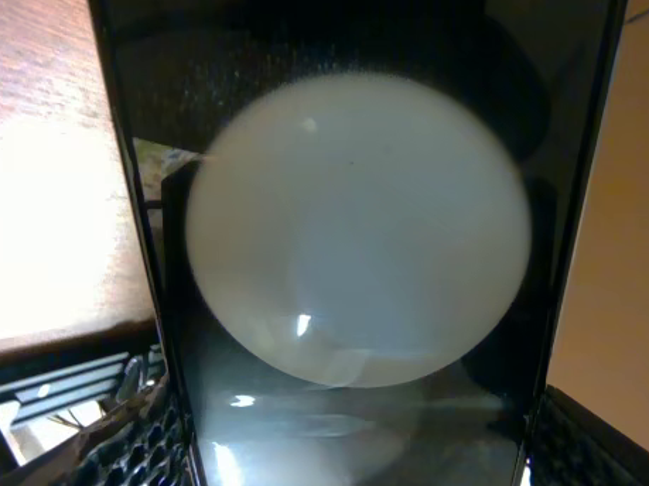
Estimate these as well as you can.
The camera is separated from the spot at pixel [494, 185] by 74 mm.
In this photo, of the spot at pixel [33, 149] and the spot at pixel [453, 95], the one closer to the camera is the spot at pixel [453, 95].
The spot at pixel [4, 34] appears at a camera distance of 203 mm.
